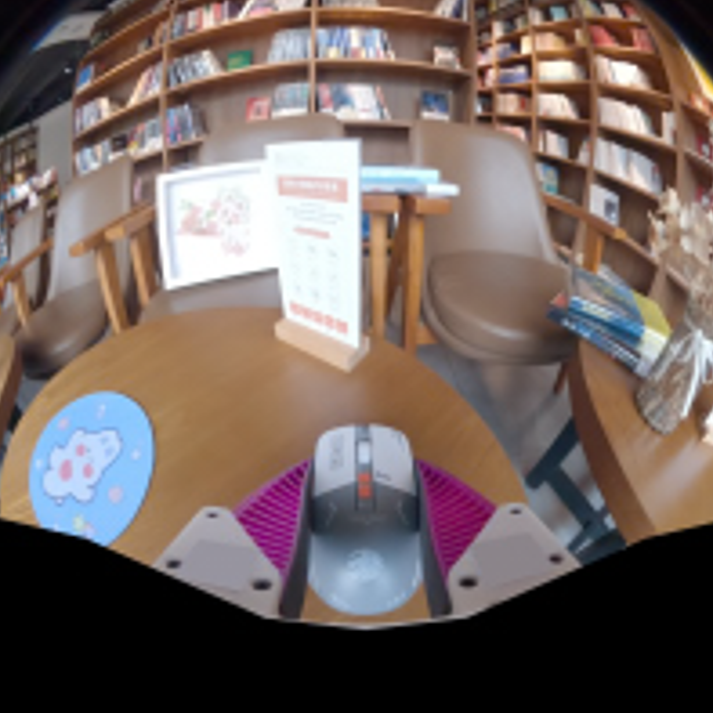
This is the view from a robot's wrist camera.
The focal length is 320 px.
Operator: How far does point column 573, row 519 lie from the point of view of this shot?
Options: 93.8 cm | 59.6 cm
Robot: 59.6 cm
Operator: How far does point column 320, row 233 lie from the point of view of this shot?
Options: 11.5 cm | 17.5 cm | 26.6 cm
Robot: 26.6 cm
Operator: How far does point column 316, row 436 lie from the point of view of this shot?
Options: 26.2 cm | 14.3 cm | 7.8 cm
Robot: 26.2 cm
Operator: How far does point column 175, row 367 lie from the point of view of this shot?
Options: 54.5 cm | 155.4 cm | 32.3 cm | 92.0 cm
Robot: 32.3 cm
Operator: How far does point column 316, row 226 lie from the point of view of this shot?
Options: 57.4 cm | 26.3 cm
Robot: 26.3 cm
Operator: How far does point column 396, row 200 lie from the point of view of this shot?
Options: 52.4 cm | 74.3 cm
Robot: 52.4 cm
